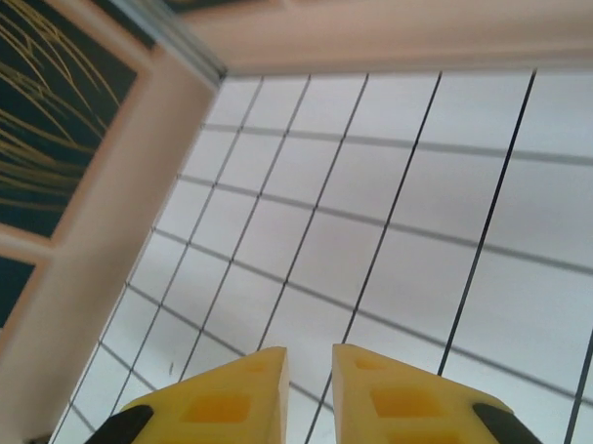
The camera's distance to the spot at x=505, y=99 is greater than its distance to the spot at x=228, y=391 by 33 centimeters.
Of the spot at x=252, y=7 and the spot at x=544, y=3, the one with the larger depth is the spot at x=252, y=7.
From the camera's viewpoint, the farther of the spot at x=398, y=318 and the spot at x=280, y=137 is the spot at x=280, y=137.
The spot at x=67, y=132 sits 59 centimeters from the camera.
